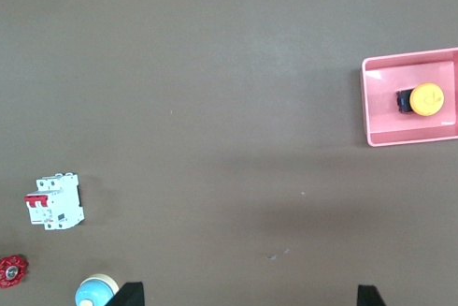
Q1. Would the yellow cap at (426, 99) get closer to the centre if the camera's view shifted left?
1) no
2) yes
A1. 1)

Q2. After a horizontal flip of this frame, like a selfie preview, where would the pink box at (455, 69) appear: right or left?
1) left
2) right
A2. 1)

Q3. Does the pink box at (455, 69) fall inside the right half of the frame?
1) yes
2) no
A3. 1)

